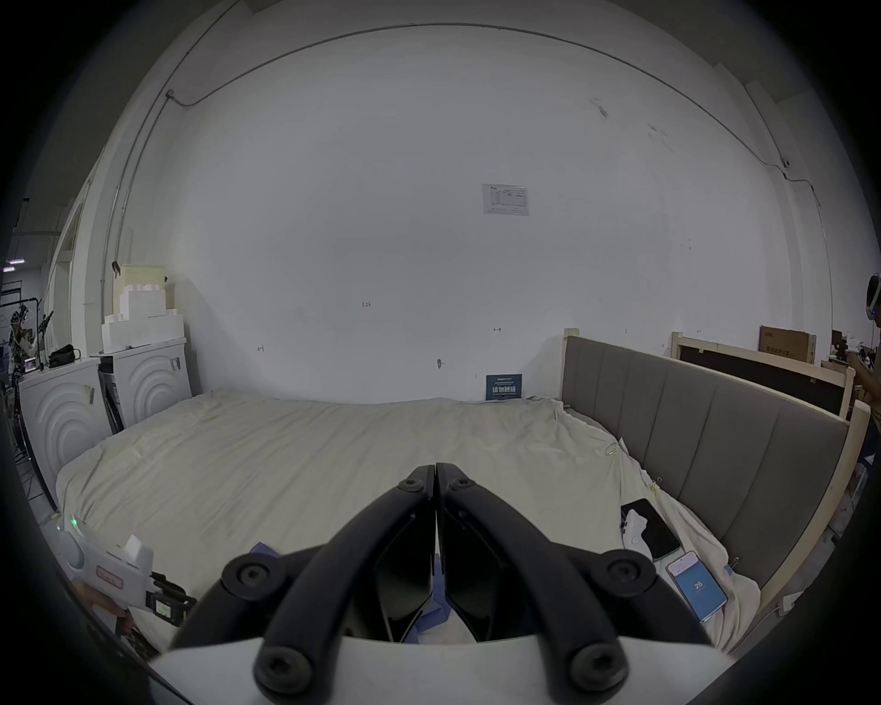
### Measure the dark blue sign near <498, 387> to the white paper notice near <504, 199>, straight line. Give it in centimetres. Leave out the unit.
92.2

